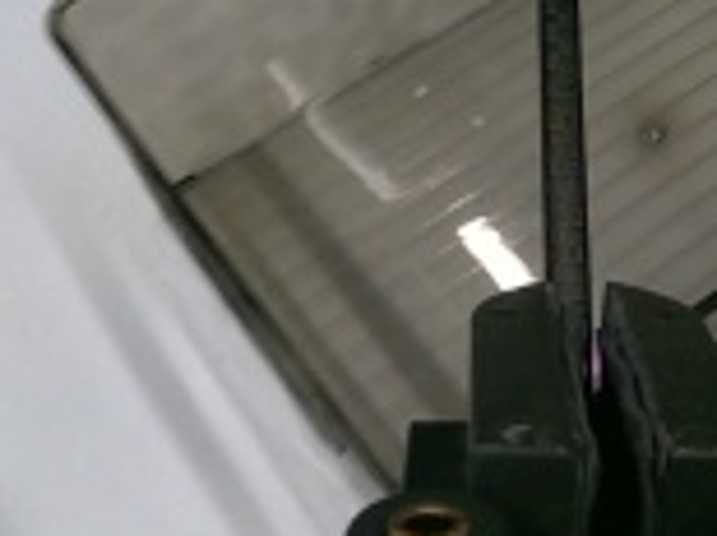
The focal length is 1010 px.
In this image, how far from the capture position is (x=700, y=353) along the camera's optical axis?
83mm

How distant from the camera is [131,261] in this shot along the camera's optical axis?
0.300 m

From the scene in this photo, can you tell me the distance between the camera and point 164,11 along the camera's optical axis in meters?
0.264

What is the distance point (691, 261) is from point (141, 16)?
15.7cm

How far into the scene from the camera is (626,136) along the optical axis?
292 mm

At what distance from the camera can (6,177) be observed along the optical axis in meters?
0.324

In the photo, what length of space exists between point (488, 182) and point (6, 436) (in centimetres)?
14.8

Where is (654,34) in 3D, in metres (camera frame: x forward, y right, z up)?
(0.310, 0.094, 0.074)

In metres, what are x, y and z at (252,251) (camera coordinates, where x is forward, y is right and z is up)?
(0.293, -0.029, 0.005)

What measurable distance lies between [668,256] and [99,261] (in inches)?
6.40

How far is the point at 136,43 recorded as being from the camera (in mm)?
266

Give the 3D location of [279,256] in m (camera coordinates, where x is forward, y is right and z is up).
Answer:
(0.290, -0.021, 0.003)

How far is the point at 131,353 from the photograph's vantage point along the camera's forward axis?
28.4cm

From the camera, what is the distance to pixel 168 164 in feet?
0.984

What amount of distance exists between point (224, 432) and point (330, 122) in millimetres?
102

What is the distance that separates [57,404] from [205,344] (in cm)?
4.2

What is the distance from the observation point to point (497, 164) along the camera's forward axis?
29.5cm

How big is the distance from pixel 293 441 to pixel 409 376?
0.034 m
